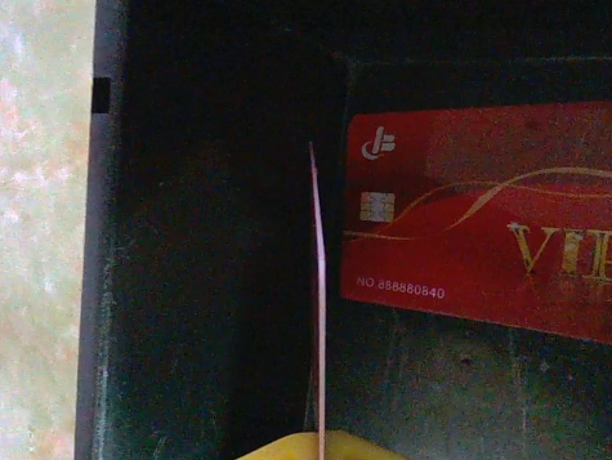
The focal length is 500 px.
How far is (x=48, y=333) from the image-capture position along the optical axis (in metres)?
0.274

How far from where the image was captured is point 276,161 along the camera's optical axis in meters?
0.132

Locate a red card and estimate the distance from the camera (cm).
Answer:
[528, 222], 12.1 cm

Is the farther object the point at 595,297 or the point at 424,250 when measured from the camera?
the point at 424,250

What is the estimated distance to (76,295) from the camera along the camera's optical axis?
25.6cm

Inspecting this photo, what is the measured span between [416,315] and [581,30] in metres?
0.079

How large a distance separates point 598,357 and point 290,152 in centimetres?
9.0

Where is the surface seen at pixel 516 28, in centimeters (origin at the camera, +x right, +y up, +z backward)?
(4.8, 4.6, -11.6)

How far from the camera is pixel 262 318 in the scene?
14.0cm

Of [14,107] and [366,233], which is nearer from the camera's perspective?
[366,233]

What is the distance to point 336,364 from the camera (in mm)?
156

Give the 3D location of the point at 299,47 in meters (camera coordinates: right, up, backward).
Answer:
(-0.002, 0.046, -0.131)

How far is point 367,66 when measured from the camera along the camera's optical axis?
147 millimetres

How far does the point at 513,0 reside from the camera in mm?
101

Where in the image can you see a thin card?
(318, 312)

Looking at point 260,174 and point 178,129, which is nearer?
point 178,129

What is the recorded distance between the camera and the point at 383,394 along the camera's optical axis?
14.6 cm

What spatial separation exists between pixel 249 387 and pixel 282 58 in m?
0.088

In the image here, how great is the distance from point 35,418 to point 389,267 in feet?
0.830
